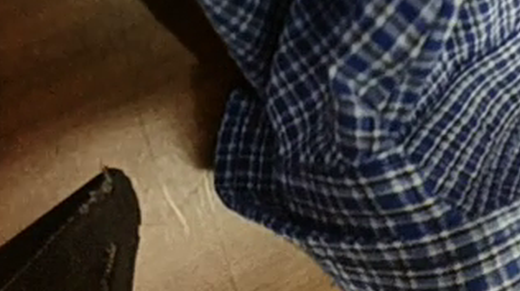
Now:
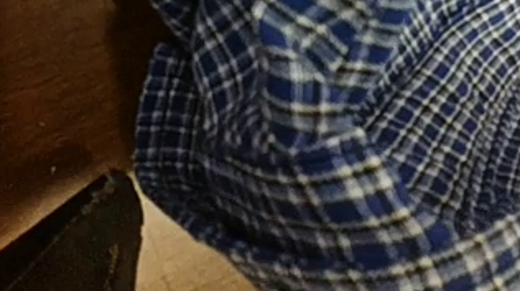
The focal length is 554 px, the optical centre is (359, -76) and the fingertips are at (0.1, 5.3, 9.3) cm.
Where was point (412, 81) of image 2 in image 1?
[432, 116]
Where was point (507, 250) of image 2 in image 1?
[501, 230]
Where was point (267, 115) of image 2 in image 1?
[337, 140]
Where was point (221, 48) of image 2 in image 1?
[291, 94]
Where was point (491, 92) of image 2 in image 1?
[496, 124]
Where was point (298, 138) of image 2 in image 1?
[359, 154]
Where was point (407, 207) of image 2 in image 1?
[432, 198]
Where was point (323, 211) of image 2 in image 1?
[376, 202]
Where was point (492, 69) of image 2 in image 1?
[498, 106]
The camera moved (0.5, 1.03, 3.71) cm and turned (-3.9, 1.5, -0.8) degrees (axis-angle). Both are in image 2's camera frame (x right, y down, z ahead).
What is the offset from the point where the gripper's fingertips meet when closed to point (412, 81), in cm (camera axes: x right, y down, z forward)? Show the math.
Same point in image 1: (432, 116)
Lens distortion: small
Corrected for the turn = (432, 116) rotated by (3.9, -1.5, 0.8) degrees = (414, 75)
Parallax in y = 75 - 81 = -6 px, too small to triangulate
Depth ≈ 13.2 cm
Right of the camera ≈ 1.3 cm
Down from the camera ≈ 3.9 cm
From the fingertips = (right, down, depth) - fingertips = (1.3, 3.9, 13.2) - (0.1, 5.3, 9.3) = (1.2, -1.4, 3.9) cm
Between the fingers? no
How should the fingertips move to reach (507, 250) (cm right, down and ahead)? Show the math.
Same point in image 1: (501, 230)
Lens distortion: too large to triangulate
Depth ≈ 8.2 cm
Right of the camera ≈ 2.5 cm
Down from the camera ≈ 5.6 cm
From the fingertips = (right, down, depth) - fingertips = (2.5, 5.6, 8.2) - (0.1, 5.3, 9.3) = (2.4, 0.3, -1.1) cm
Between the fingers? maybe
